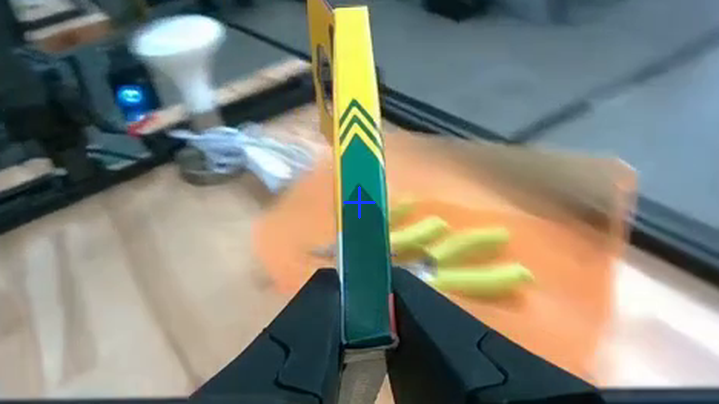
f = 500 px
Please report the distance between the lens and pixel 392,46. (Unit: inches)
~124.3 inches.
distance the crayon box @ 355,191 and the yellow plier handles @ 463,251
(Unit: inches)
~13.0 inches.
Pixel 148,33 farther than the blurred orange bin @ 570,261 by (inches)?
~4.2 inches.
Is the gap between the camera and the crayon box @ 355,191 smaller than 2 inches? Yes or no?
No.
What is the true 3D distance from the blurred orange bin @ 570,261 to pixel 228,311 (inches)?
~11.1 inches.
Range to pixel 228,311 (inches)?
~16.4 inches.
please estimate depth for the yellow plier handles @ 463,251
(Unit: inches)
~16.5 inches.
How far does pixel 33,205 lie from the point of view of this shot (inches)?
~22.1 inches.
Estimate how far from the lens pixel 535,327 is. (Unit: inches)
~14.4 inches.
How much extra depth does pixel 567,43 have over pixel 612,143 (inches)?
~32.3 inches.
